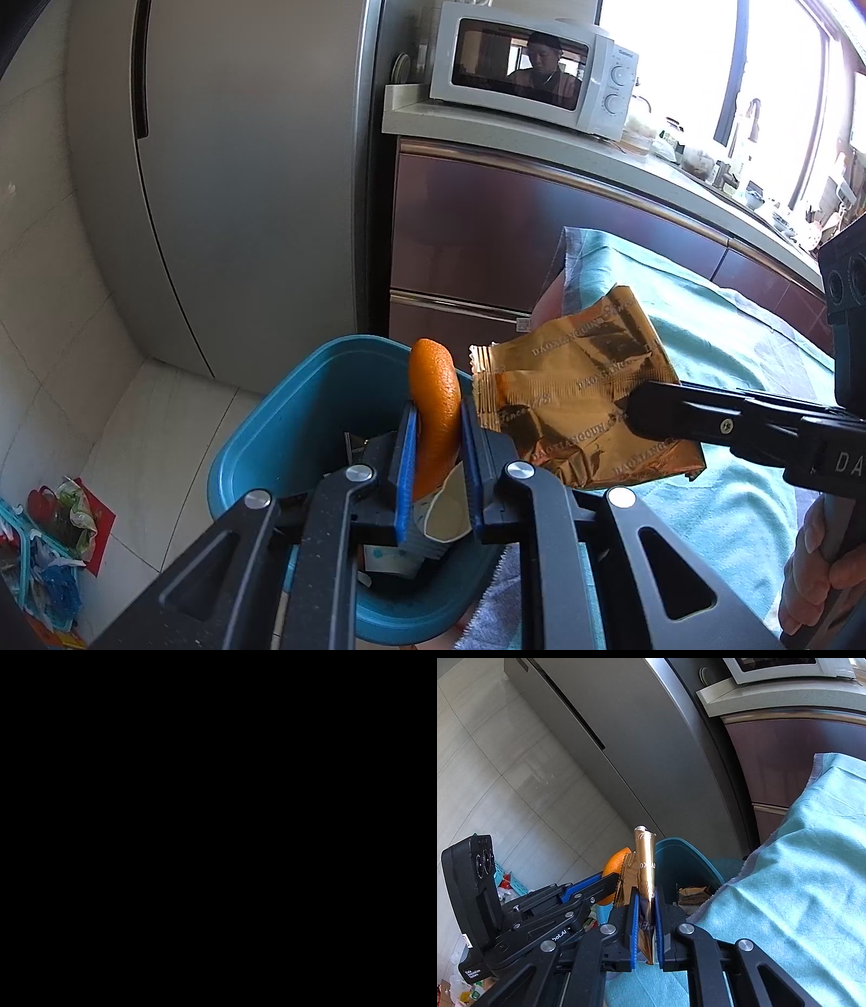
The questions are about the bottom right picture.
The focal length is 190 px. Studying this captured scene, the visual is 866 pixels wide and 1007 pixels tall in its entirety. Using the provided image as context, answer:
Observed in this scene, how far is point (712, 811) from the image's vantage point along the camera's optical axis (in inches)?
26.45

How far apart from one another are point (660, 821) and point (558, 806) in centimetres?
68.1

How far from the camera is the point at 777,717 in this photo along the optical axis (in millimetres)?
331

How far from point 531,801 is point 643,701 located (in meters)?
0.960

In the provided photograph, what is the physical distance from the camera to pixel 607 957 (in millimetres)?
63

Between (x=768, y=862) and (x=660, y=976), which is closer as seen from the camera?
(x=660, y=976)

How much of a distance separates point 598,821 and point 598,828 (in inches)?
2.10

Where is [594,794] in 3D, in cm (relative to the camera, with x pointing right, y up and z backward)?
(-40.0, 27.1, -129.3)

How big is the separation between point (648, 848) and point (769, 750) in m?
0.508

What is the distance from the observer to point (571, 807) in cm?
121.7

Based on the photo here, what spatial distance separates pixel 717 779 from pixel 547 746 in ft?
3.504

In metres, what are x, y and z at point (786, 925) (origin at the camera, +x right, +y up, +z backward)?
(0.103, -0.068, -0.106)

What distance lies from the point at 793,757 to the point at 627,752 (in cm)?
60.0

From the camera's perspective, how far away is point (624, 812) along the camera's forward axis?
4.265 feet

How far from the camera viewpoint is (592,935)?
7.1 centimetres

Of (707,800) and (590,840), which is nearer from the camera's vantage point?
(707,800)

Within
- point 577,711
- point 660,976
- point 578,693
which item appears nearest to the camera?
point 660,976

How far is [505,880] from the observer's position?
2.799 ft

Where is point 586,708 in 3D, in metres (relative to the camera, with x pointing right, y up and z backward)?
(-0.259, 0.512, -0.634)

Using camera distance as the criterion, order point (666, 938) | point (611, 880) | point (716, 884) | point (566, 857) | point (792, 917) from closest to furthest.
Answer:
point (666, 938), point (792, 917), point (611, 880), point (716, 884), point (566, 857)

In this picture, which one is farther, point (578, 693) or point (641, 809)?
point (641, 809)

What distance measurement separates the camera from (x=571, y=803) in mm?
1213

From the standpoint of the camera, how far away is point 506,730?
32.62 inches
